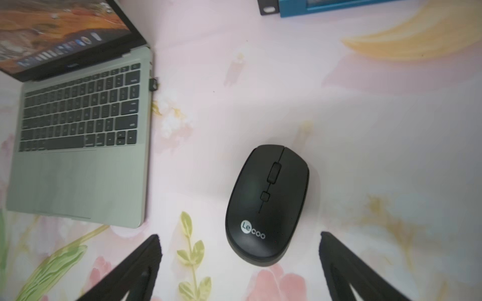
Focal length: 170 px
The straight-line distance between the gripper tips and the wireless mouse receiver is twenty centimetres.
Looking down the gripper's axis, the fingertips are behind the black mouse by four centimetres.
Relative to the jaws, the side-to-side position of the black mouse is two centimetres right.
